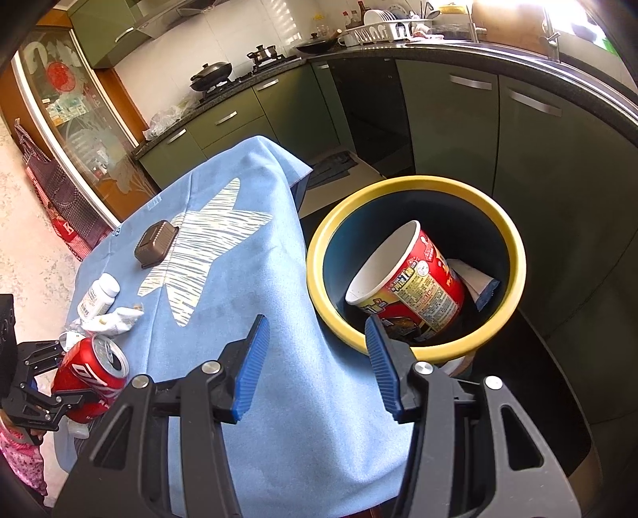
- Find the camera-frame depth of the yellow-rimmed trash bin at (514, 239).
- 7.3 inches or so.
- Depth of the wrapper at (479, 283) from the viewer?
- Its depth is about 9.2 inches.
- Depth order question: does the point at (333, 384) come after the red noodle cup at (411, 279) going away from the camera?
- no
